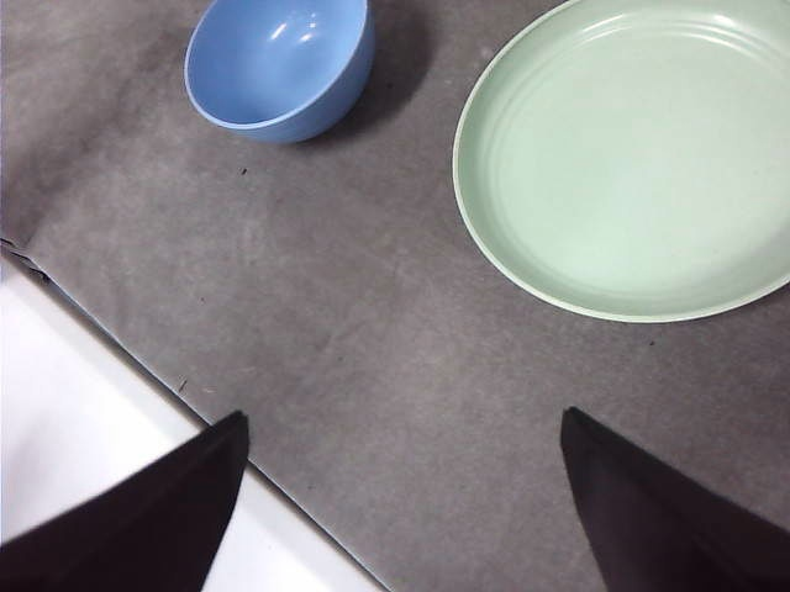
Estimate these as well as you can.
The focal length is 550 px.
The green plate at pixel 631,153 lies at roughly 12 in from the camera.
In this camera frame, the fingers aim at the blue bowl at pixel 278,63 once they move up.
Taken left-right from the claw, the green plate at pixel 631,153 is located 5 in to the right.
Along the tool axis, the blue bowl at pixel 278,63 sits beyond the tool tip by 14 in.
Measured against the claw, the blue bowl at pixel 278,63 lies left.
